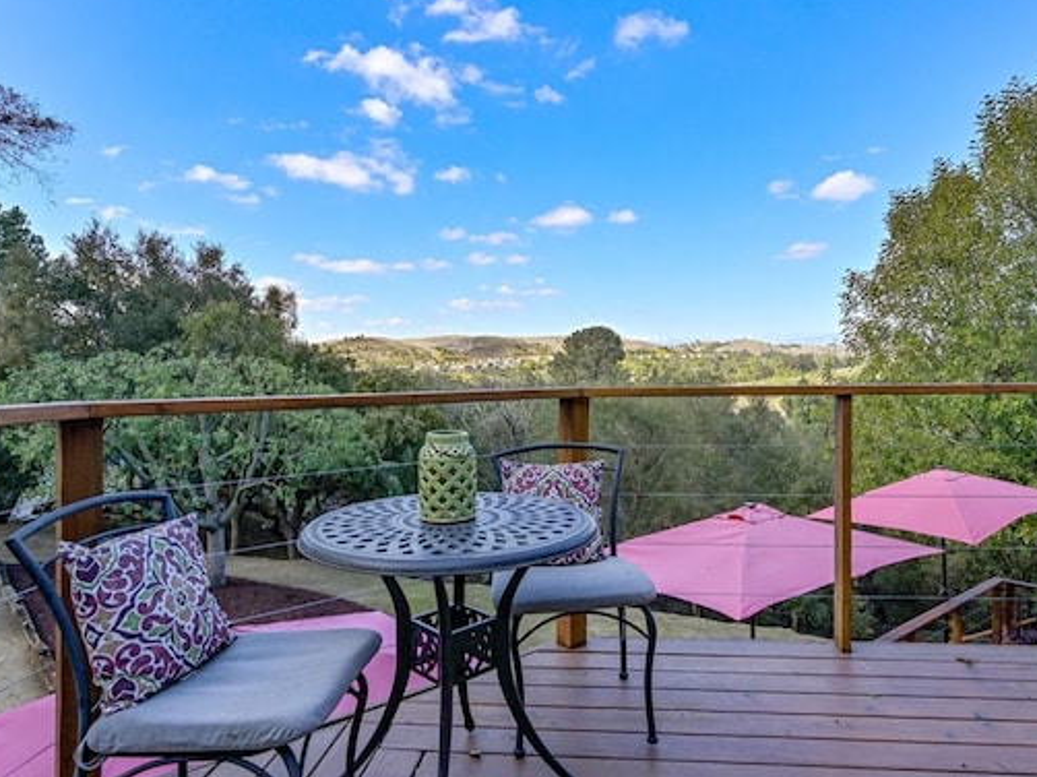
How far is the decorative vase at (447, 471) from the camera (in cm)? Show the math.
Opposite edges: (446, 429), (448, 524)
Physical size: about 22.9 cm
Size in the image = sqrt((448 - 446)^2 + (524 - 429)^2) = 95 px
Focal length: about 670 px
Depth = focal length * physical size / size in the image = 670 * 22.9 / 95 = 161.5 cm
